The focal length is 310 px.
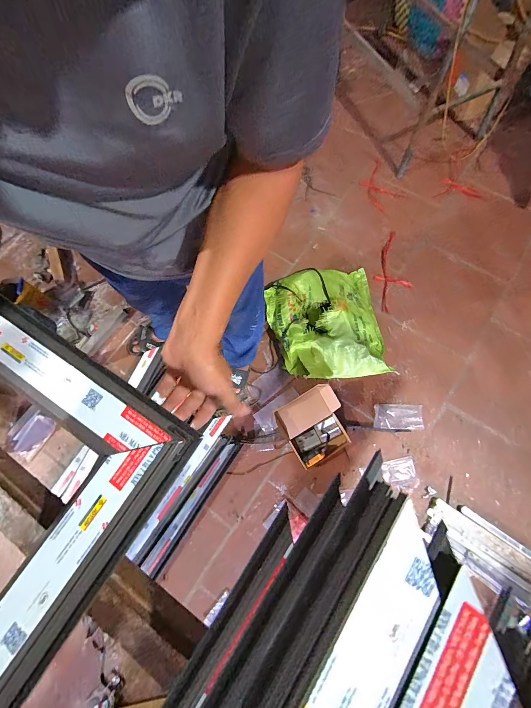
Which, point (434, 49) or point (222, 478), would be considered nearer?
point (222, 478)

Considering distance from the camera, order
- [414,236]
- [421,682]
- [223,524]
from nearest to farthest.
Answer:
[421,682]
[223,524]
[414,236]

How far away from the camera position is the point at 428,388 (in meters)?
1.200

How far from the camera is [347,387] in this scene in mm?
1216

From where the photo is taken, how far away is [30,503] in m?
0.361

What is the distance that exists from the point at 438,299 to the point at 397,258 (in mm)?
247

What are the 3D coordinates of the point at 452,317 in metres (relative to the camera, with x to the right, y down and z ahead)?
(0.766, -0.149, 1.275)

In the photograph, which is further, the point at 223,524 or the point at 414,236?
the point at 414,236

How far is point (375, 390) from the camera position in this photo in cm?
121.1

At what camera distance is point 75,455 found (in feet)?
3.832

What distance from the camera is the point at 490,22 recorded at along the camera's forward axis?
114.5cm

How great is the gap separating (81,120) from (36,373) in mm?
267

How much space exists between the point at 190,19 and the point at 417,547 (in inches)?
13.31

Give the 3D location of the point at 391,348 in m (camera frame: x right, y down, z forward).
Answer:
(0.509, -0.021, 1.257)

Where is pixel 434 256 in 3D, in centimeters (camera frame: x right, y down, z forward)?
(75.1, -43.2, 137.9)

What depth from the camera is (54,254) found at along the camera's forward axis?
1.424 metres

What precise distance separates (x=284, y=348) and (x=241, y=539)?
0.688 metres

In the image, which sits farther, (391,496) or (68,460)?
(68,460)

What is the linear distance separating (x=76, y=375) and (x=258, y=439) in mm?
904

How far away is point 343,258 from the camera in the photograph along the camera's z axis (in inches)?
53.28

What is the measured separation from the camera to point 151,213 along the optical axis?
324 mm

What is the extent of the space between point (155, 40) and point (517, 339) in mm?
1561

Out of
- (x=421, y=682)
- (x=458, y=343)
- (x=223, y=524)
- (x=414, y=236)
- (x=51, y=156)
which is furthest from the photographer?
(x=414, y=236)
